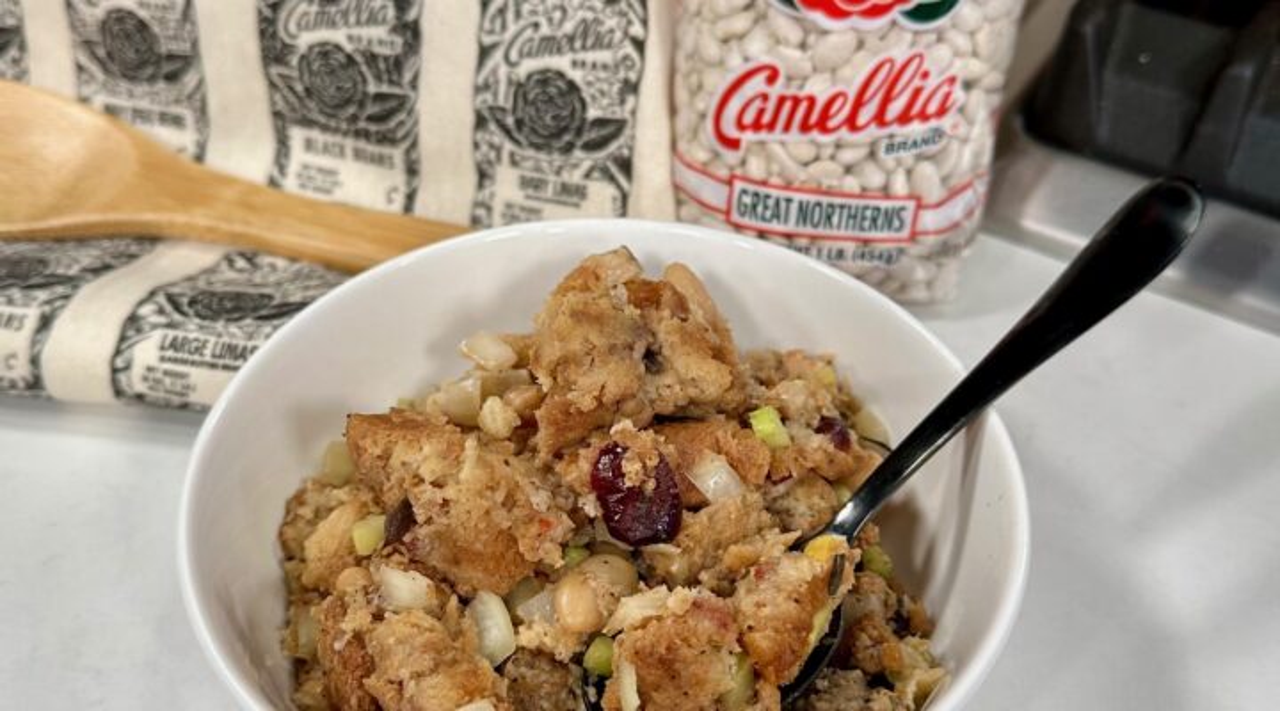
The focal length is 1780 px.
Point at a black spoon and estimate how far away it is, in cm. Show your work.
Location: (1028, 349)
Edges: (783, 694), (1184, 182)
Size in pixels = sqrt((1184 - 783)**2 + (694 - 182)**2) = 650 px
Real size ~ 12.5 cm
Depth = focal length * real size / size in pixels = 1780 * 12.5 / 650 = 34.2 cm
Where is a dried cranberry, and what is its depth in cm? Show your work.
Location: (635, 502)
Edges: (596, 457), (671, 539)
Size in pixels = sqrt((671 - 596)**2 + (539 - 457)**2) = 111 px
Real size ~ 2.1 cm
Depth = focal length * real size / size in pixels = 1780 * 2.1 / 111 = 33.7 cm
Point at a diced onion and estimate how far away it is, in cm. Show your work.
Location: (493, 626)
Edges: (482, 591), (502, 660)
Size in pixels = sqrt((502 - 482)**2 + (660 - 591)**2) = 72 px
Real size ~ 1.3 cm
Depth = focal length * real size / size in pixels = 1780 * 1.3 / 72 = 32.1 cm
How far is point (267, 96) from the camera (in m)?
0.46
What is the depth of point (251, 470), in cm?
34.8
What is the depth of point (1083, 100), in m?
0.46
